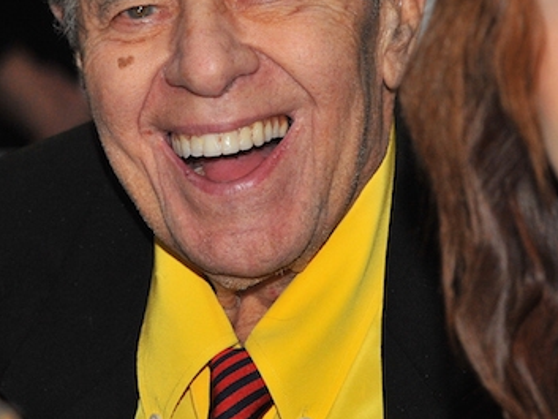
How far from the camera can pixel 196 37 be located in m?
1.66

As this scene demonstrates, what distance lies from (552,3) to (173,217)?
690 mm

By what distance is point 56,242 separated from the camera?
6.21 ft

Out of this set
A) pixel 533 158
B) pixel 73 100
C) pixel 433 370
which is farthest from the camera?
pixel 73 100

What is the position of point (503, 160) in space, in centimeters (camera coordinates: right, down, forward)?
(19, -4, 133)

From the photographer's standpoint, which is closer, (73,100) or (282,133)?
(282,133)

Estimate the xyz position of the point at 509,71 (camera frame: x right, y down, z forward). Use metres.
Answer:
(0.18, -0.10, 1.21)

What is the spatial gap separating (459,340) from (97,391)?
0.49 meters

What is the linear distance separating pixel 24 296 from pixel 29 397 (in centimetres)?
14

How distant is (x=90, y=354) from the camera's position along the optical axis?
178 centimetres

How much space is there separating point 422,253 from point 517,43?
574 mm

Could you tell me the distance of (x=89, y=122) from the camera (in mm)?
2026

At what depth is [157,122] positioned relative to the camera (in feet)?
5.68

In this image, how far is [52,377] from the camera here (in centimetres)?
176

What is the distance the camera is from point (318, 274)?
174 centimetres

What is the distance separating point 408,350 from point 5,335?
0.47 metres

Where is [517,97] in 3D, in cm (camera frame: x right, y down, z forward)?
(18, -9, 122)

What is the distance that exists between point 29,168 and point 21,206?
0.23 feet

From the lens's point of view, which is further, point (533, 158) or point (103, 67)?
point (103, 67)

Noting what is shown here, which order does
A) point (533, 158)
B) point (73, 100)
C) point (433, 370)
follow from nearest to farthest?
point (533, 158) < point (433, 370) < point (73, 100)

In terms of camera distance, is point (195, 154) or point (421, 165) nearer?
point (421, 165)

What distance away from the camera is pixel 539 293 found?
1.38m

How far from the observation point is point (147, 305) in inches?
72.2
